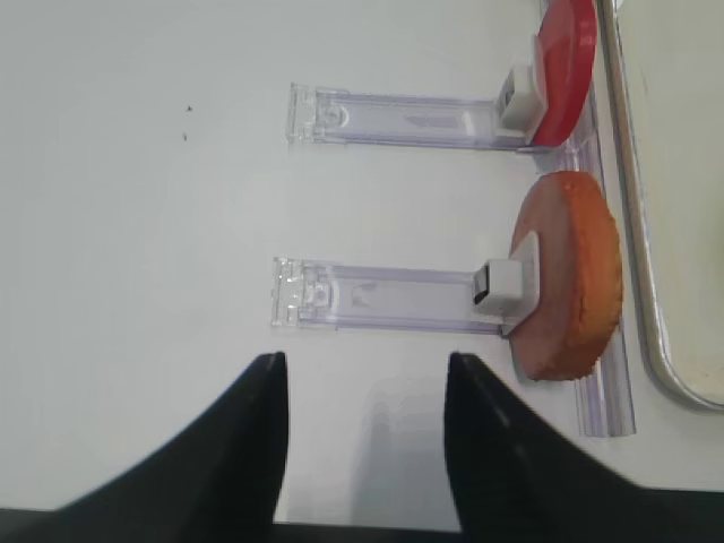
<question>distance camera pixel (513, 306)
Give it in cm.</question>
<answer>27 centimetres</answer>
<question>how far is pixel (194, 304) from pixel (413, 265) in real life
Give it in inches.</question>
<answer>5 inches</answer>
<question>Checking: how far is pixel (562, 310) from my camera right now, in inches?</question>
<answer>9 inches</answer>
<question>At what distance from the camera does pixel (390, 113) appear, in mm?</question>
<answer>345 millimetres</answer>
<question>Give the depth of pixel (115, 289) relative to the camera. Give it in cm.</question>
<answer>30 centimetres</answer>
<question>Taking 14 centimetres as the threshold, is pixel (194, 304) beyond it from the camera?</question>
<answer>yes</answer>
